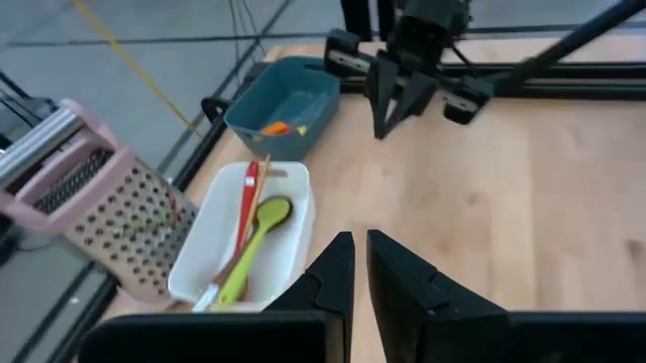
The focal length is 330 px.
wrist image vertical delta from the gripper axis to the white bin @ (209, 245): 6.6 in down.
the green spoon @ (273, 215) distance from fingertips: 14.1 in.
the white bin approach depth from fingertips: 11.1 in.
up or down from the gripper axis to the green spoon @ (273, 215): Down.
